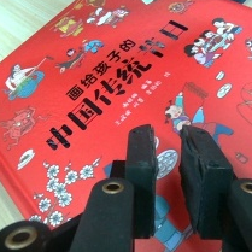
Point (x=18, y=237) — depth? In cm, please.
Around 5.7 centimeters.
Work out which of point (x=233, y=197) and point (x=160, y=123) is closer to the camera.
Point (x=233, y=197).
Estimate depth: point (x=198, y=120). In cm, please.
Around 13.0 centimeters.
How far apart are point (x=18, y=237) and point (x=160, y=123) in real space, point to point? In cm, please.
Around 9.2 centimeters.
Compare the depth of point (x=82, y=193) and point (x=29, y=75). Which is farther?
Point (x=29, y=75).
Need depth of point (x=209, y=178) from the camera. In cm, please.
Around 7.0 centimeters.
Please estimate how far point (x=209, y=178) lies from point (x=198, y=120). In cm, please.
Around 6.4 centimeters.
